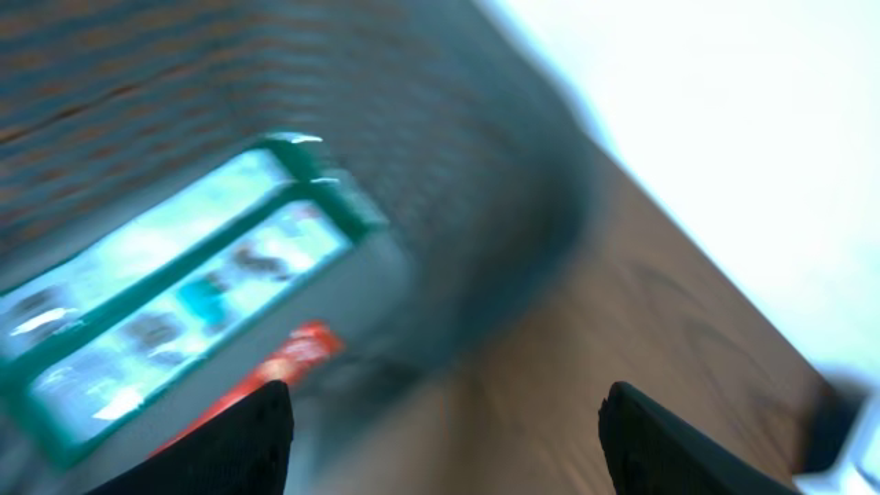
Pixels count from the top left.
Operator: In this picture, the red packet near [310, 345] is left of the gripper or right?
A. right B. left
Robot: B.
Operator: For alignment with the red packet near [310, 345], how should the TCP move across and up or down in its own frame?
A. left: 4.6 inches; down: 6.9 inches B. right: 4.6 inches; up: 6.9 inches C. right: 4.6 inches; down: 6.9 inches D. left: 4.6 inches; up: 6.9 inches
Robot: A.
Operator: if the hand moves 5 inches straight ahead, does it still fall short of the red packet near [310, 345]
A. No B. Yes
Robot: B.
